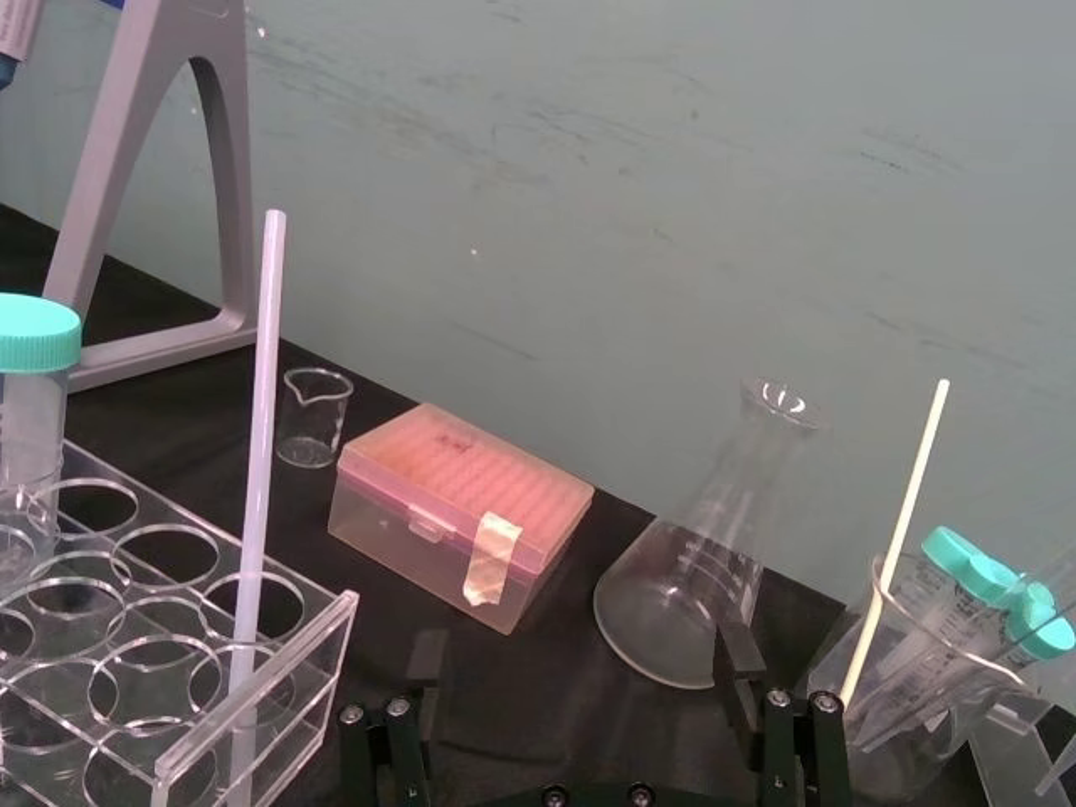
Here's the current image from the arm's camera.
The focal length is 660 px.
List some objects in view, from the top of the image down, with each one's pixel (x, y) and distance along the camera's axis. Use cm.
1. grey pipette stand: [155, 37], 33.3 cm
2. white plastic stick: [274, 232], 22.5 cm
3. small glass beaker: [313, 407], 37.2 cm
4. pink pipette tip box: [459, 511], 31.3 cm
5. glass erlenmeyer flask: [661, 604], 32.2 cm
6. pipette: [1031, 632], 26.0 cm
7. white plastic stick: [848, 690], 30.6 cm
8. small glass beaker: [918, 696], 28.8 cm

